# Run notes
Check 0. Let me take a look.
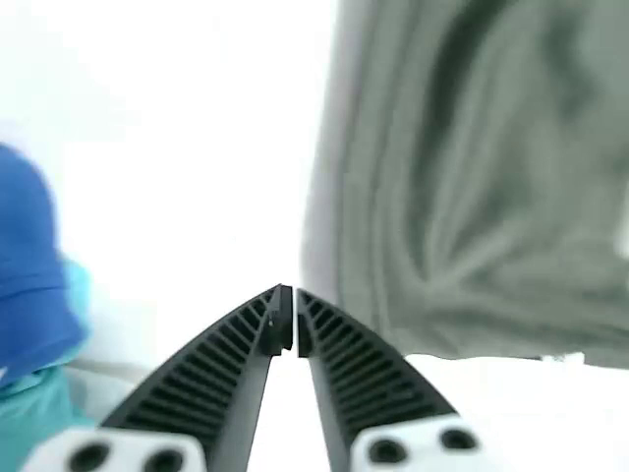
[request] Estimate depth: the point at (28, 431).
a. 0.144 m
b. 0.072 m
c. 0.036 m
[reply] a.
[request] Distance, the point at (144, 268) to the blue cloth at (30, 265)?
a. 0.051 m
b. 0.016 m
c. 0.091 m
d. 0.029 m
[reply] a.
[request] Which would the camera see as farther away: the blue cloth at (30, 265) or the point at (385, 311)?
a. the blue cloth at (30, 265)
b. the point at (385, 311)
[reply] b.
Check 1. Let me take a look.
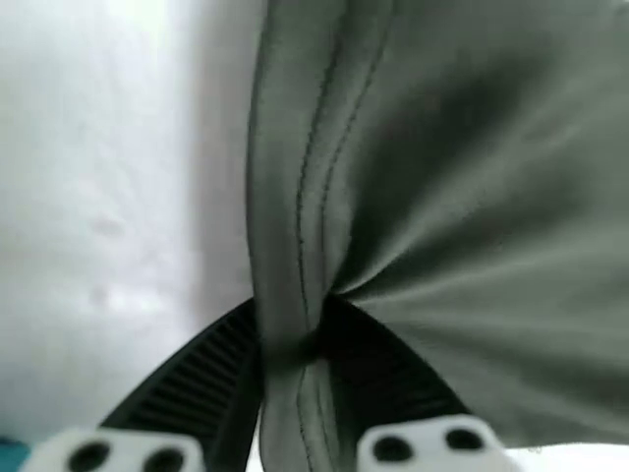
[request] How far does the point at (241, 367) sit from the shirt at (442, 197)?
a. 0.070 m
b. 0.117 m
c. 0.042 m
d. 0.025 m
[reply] a.
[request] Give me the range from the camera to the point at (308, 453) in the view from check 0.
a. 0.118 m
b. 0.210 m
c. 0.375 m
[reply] b.
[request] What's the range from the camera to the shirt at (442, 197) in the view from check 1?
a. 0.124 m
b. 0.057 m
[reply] a.
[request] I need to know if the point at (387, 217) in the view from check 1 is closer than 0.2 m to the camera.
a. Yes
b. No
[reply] a.
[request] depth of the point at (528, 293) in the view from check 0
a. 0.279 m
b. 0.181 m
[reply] b.
